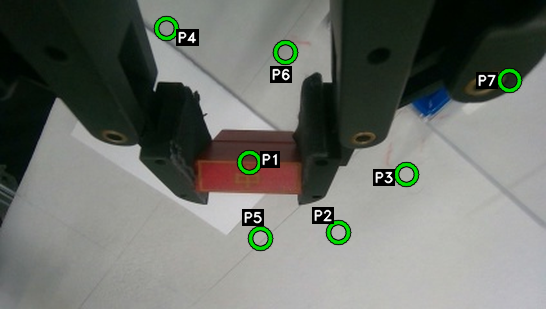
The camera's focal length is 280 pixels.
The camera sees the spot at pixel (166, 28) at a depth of eighteen centimetres.
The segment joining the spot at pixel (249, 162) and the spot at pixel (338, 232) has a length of seventeen centimetres.
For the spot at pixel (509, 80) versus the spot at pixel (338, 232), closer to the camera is the spot at pixel (509, 80).
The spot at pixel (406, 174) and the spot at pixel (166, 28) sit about twenty centimetres from each other.
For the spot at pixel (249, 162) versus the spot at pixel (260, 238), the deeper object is the spot at pixel (260, 238).
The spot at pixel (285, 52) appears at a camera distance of eighteen centimetres.
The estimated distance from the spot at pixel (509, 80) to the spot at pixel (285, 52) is fourteen centimetres.
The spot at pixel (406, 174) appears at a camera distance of twenty-one centimetres.
